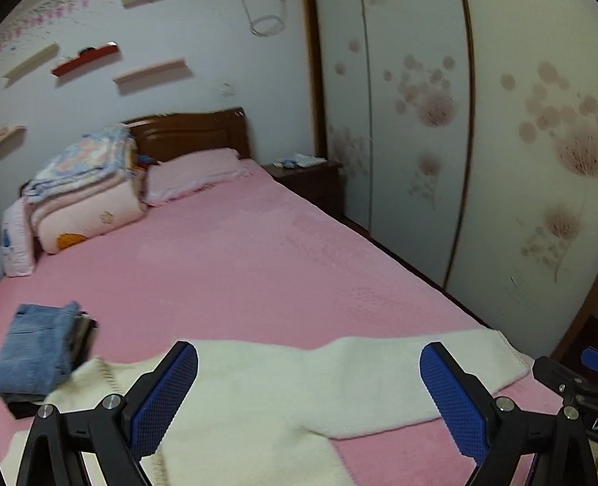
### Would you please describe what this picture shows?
A bedroom with a pink-covered bed, a cream garment spread out on it, folded clothes and bedding, wall shelves, and a wardrobe with flower-patterned doors, seen past two gripper arms.

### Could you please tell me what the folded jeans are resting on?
The folded jeans are on the bed.

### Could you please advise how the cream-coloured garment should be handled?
Grip gently, avoid snagging the fabric.

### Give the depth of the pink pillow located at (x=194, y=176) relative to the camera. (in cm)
About 146.1 cm

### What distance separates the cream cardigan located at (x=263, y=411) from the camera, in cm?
About 35.0 cm

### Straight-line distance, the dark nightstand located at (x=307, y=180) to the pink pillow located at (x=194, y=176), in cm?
About 72.1 cm

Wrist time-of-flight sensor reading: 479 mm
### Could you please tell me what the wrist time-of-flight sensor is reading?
The wrist time-of-flight sensor is reading 479 mm.

